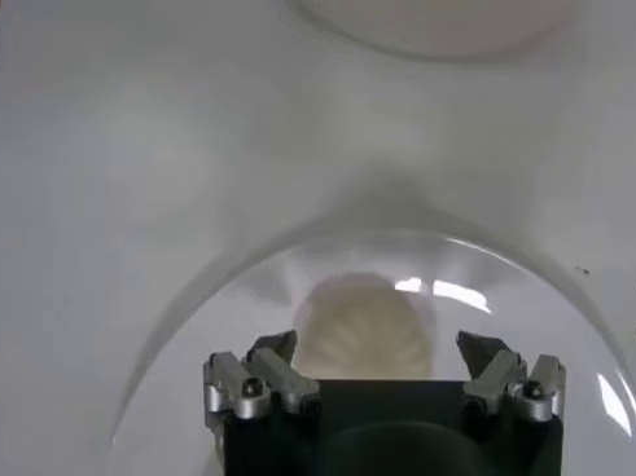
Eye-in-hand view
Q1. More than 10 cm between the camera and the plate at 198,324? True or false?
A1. True

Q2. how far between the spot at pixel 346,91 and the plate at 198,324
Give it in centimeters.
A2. 17.5 cm

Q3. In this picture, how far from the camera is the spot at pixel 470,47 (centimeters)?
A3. 28.8 cm

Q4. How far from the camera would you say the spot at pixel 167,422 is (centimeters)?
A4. 24.1 cm

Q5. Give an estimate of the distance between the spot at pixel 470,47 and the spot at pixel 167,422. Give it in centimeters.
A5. 30.6 cm

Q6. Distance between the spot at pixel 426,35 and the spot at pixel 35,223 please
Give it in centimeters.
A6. 28.1 cm

